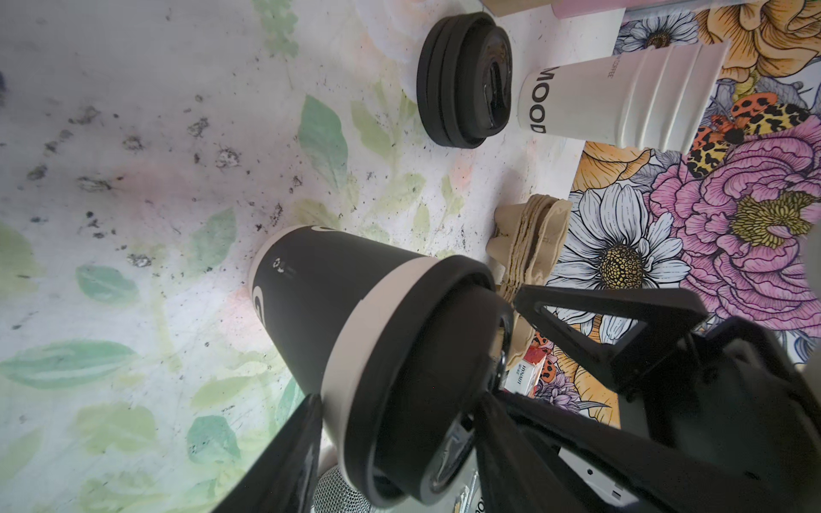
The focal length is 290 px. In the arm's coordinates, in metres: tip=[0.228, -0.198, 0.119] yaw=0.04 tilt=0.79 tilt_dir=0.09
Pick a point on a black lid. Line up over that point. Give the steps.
Black lid: pixel (422, 355)
Where the gripper would land: (401, 411)
Error right in the image ~ 0.005 m
Error up in the image ~ 0.023 m
Image right, in the arm's axes = (cos(yaw), sin(yaw)) = (cos(0.04), sin(0.04)) = (0.999, 0.040)
Image up, in the arm's axes = (-sin(yaw), cos(yaw)) = (-0.040, 0.999)
Move = error right * image right + error up * image up = 0.005 * (0.999, 0.040) + 0.023 * (-0.040, 0.999) = (0.004, 0.023) m
Goal = tip + move = (0.228, -0.198) + (0.004, 0.023) = (0.232, -0.175) m
Distance to move = sqrt(0.004**2 + 0.023**2) = 0.023 m
Lined up before moving (within 0.02 m)? 0.023 >= 0.02, so no
